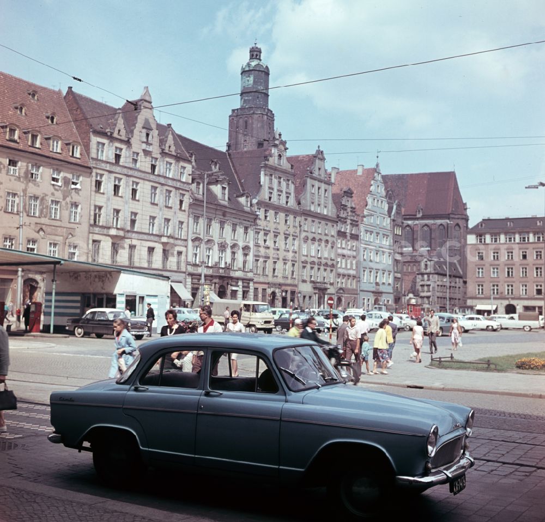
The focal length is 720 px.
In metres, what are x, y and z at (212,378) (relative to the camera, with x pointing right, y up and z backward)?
(-0.57, -1.12, -6.88)

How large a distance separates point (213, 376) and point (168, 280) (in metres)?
37.8

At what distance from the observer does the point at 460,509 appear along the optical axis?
6.73 m

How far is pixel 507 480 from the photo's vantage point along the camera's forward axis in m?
8.12

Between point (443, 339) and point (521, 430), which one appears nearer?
point (521, 430)

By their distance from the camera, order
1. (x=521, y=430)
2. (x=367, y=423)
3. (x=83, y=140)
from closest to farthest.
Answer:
(x=367, y=423) < (x=521, y=430) < (x=83, y=140)

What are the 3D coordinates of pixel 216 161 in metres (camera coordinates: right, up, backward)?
(-5.56, 9.90, -71.94)

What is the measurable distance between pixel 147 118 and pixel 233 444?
2333 inches

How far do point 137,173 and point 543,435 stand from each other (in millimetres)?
53364

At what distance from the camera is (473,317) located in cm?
6669

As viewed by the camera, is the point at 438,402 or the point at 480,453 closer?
the point at 438,402

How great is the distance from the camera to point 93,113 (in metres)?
59.5

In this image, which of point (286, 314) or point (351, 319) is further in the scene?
point (286, 314)

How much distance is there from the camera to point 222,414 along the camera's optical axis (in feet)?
21.6

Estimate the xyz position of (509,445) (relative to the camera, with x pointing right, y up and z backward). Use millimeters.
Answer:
(3368, -2618, -10258)

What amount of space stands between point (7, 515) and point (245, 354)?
2443 millimetres

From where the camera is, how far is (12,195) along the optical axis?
5147 centimetres

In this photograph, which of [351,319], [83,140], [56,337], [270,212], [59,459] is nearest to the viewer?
[59,459]

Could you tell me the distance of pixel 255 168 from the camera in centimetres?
7831

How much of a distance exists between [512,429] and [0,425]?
786cm

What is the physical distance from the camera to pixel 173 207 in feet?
214

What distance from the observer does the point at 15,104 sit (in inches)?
2109

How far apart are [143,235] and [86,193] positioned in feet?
22.6
